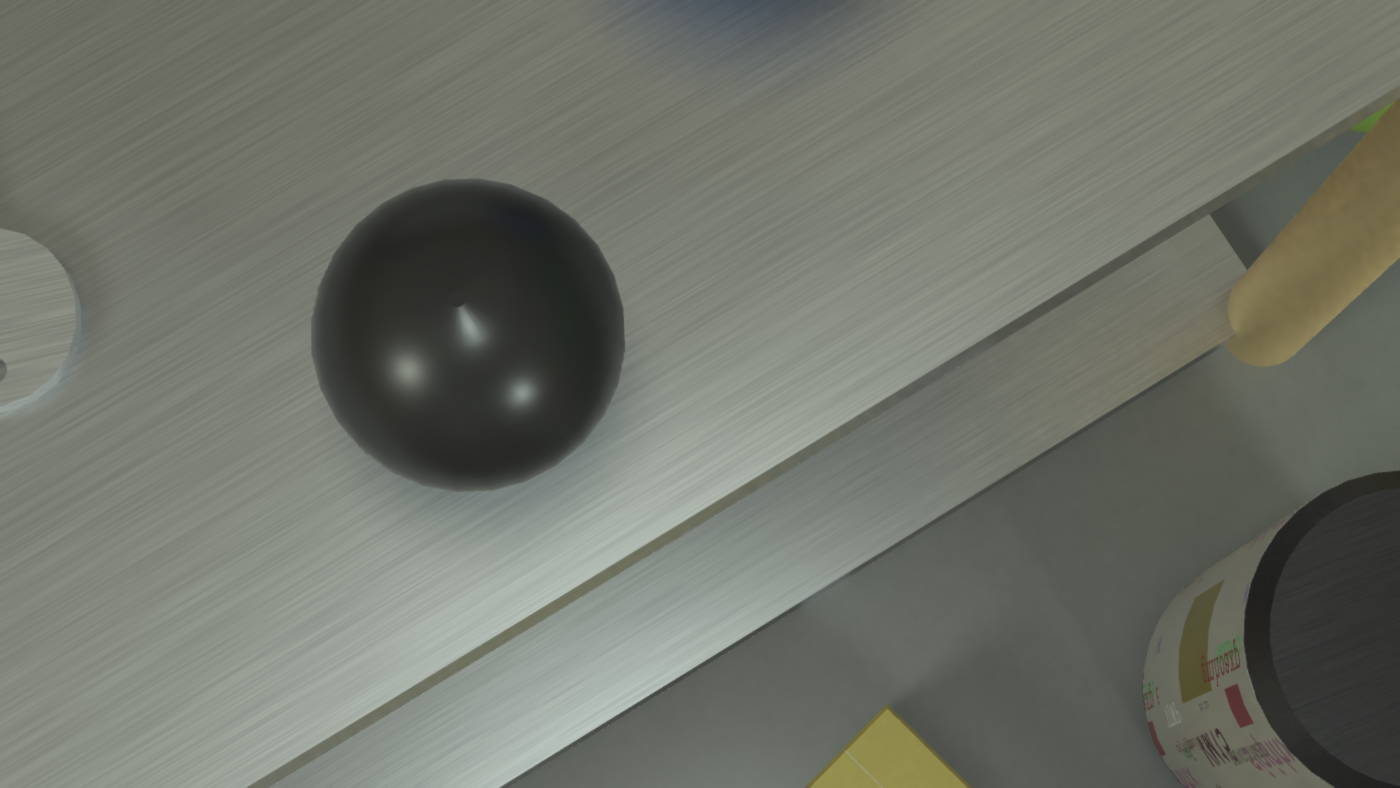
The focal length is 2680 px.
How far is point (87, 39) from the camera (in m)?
0.397
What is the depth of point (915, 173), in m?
0.395
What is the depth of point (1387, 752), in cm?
51.0
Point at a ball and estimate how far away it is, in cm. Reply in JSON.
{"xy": [468, 335], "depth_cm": 34.6}
